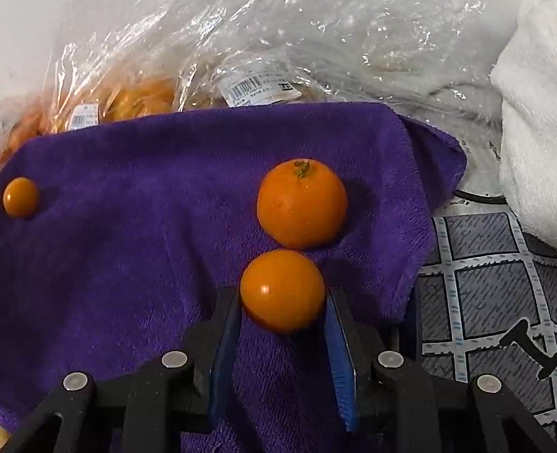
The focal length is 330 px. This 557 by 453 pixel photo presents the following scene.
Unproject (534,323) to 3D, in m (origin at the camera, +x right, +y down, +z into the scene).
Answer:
(0.111, 0.044, 0.108)

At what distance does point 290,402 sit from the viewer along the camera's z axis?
11.3 centimetres

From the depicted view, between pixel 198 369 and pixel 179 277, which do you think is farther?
pixel 179 277

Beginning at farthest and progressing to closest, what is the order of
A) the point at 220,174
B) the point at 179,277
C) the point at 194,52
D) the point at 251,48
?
the point at 194,52 > the point at 251,48 > the point at 220,174 > the point at 179,277

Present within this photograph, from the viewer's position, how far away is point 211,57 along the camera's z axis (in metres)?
0.25

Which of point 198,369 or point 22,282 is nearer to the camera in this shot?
point 198,369

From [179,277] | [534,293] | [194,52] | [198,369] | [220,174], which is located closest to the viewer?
[198,369]

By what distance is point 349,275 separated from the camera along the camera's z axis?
139 millimetres

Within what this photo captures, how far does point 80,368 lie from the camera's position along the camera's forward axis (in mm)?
134

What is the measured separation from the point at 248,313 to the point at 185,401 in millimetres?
46

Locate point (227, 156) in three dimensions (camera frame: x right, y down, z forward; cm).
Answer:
(-3.3, -4.5, 20.8)

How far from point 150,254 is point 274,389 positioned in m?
0.10

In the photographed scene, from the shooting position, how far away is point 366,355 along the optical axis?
79mm

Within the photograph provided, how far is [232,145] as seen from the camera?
8.08 inches

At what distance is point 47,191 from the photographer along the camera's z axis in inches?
9.30

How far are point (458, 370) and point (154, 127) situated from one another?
229 mm

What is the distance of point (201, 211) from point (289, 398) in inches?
4.57

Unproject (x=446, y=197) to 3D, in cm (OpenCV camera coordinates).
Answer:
(9.4, -1.6, 16.9)

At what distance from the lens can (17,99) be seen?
32.1cm

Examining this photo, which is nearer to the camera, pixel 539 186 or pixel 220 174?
pixel 539 186

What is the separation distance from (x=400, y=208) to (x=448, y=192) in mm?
59

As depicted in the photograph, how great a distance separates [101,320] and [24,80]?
1.450ft

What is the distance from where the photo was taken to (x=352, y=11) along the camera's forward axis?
0.724 ft
